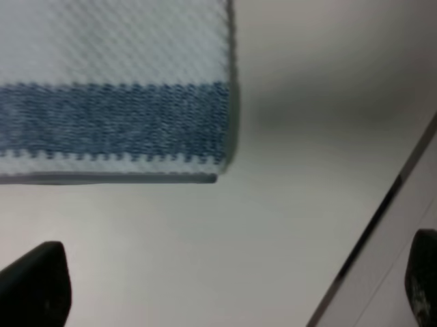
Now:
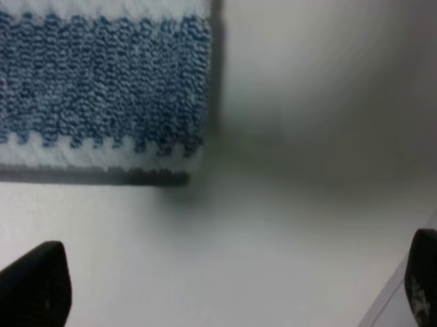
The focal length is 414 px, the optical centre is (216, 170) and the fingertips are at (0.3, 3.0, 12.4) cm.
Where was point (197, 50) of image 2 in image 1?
[222, 101]
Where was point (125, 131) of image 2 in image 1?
[179, 150]
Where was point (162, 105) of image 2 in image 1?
[200, 134]
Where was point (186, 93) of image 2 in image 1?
[215, 126]
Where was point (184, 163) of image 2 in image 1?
[214, 168]
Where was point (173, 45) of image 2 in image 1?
[207, 99]
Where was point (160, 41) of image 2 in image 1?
[199, 97]
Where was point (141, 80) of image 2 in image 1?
[187, 120]
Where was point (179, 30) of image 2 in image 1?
[210, 90]
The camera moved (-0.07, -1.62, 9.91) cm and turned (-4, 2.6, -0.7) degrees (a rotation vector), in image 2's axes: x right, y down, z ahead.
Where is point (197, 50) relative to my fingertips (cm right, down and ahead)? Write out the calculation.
In image 1: (222, 101)
Lens distortion: small
Corrected for the turn = (222, 101) rotated by (4, -2.6, 0.7) degrees = (204, 71)
Parallax in y = 71 - 50 = 21 px
Pixels from centre = 71 - 170 = -99 px
Depth = (focal length * move down - pixels from centre * move ahead) / parallax = (414 * (-1.62) - (-99) * 9.91) / 21 = (-670.68 - (-981.09)) / 21 = 310.41 / 21 = 14.8 cm
Right of the camera = (x - centre x) * depth / focal length = (197 - 216) * 14.8 / 414 = -0.7 cm
Down from the camera = (y - centre y) * depth / focal length = (50 - 170) * 14.8 / 414 = -4.3 cm
From the fingertips = (right, down, depth) - fingertips = (-0.7, -4.3, 14.8) - (0.3, 3.0, 12.4) = (-1.0, -7.3, 2.4) cm
Between the fingers? no
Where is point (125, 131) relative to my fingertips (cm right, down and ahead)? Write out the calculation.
In image 1: (179, 150)
Lens distortion: small
Corrected for the turn = (179, 150) rotated by (4, -2.6, 0.7) degrees = (160, 120)
Parallax in x = 160 - 125 = 35 px
Pixels from centre = 160 - 216 = -56 px
Depth = (focal length * move right - pixels from centre * move ahead) / parallax = (414 * (-0.07) - (-56) * 9.91) / 35 = (-28.98 - (-554.96)) / 35 = 525.98 / 35 = 15.0 cm
Right of the camera = (x - centre x) * depth / focal length = (125 - 216) * 15.0 / 414 = -3.3 cm
Down from the camera = (y - centre y) * depth / focal length = (131 - 170) * 15.0 / 414 = -1.4 cm
From the fingertips = (right, down, depth) - fingertips = (-3.3, -1.4, 15.0) - (0.3, 3.0, 12.4) = (-3.6, -4.4, 2.6) cm
Between the fingers? no
